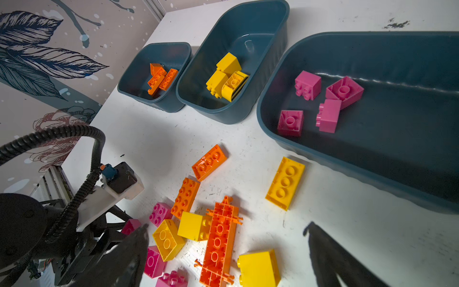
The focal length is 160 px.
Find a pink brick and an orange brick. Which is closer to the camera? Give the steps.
Pink brick: at (346, 91), depth ≈ 23.0 cm
Orange brick: at (188, 190), depth ≈ 28.6 cm
Comparison: 23.0 < 28.6
Closer: pink brick
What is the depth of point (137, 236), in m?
0.083
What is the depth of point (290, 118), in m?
0.244
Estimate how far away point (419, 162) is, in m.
0.181
